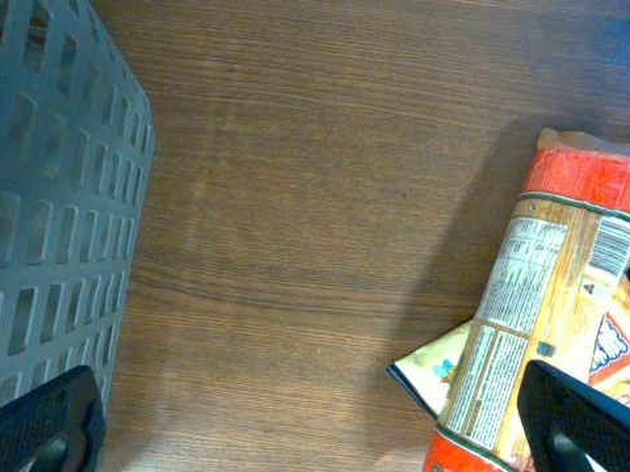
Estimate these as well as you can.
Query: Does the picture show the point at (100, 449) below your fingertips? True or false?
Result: true
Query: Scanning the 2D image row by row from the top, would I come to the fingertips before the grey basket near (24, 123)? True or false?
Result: false
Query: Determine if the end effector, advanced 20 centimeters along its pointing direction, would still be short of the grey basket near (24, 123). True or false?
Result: false
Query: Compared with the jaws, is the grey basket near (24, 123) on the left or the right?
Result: left
